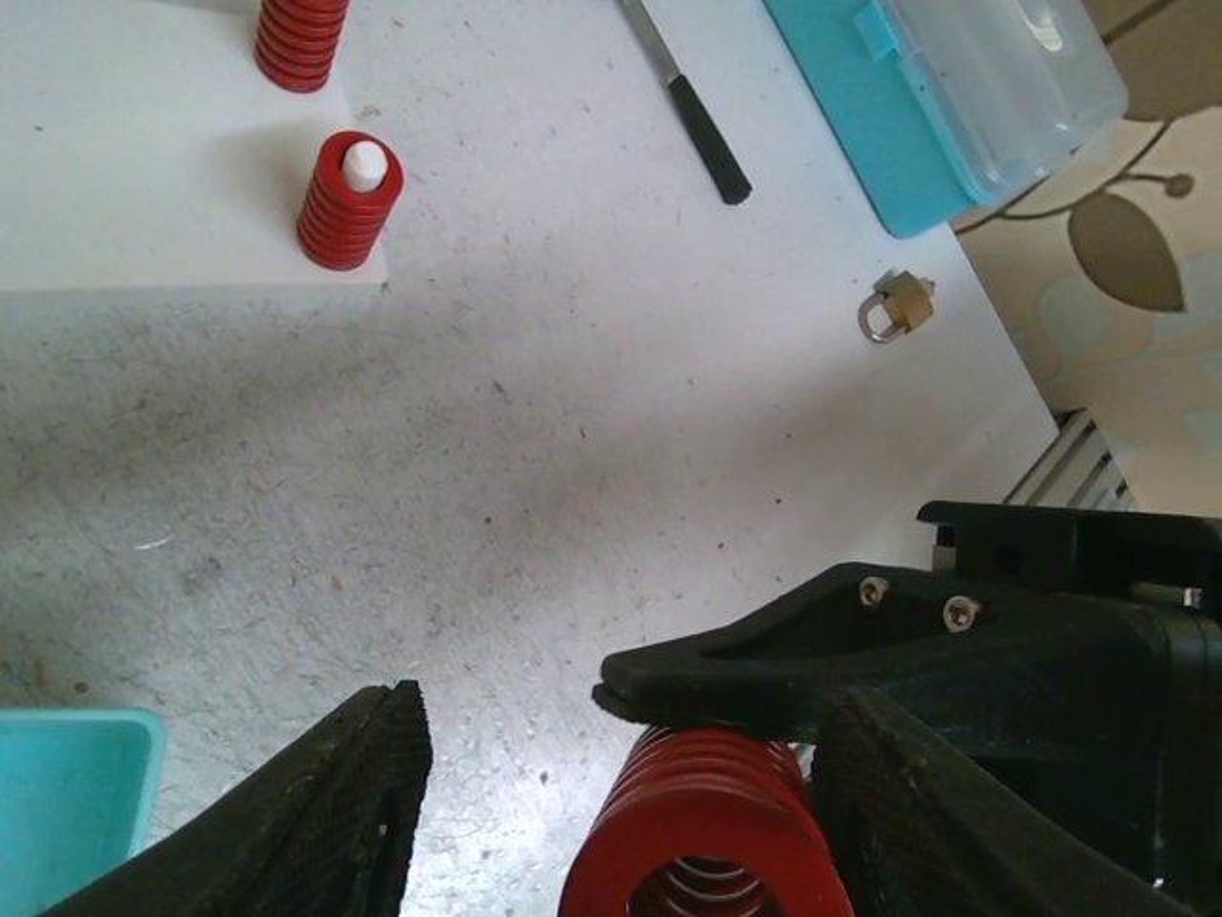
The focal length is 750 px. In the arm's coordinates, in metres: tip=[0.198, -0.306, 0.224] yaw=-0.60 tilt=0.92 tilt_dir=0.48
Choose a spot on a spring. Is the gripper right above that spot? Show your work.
Spring: at (705, 841)
Going straight down, the gripper lands at: (318, 724)
Offset right in the image ≈ 0.007 m
Offset up in the image ≈ -0.012 m
Image right, in the arm's axes = (cos(yaw), sin(yaw)) = (cos(-0.60), sin(-0.60)) = (0.825, -0.565)
Image up, in the arm's axes = (-sin(yaw), cos(yaw)) = (0.565, 0.825)
Move = offset right × image right + offset up × image up = 0.007 × (0.825, -0.565) + (-0.012) × (0.565, 0.825) = (-0.001, -0.014) m
Target = tip + move = (0.198, -0.306) + (-0.001, -0.014) = (0.197, -0.320) m
Distance to move = √((-0.001)² + (-0.014)²) = 0.014 m
Lined up (within 0.02 m)? 0.014 < 0.02, so yes
